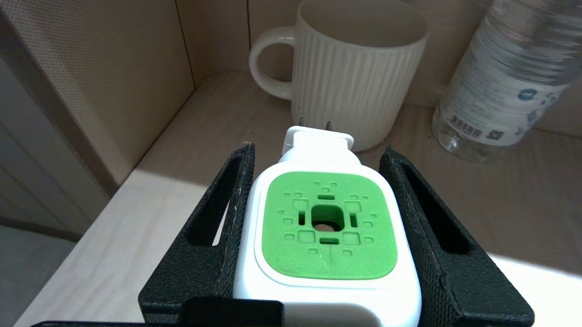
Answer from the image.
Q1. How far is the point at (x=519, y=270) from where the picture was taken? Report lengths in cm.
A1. 19.3 cm.

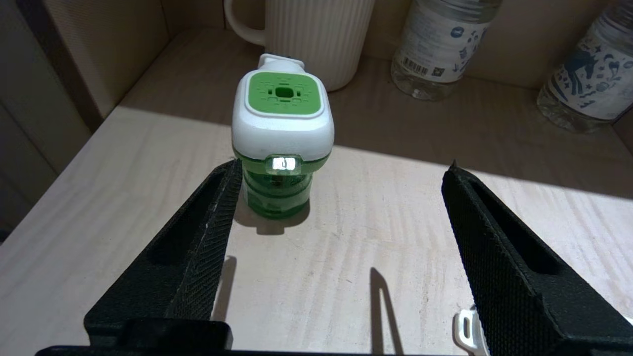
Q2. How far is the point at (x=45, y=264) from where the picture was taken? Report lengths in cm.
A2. 17.1 cm.

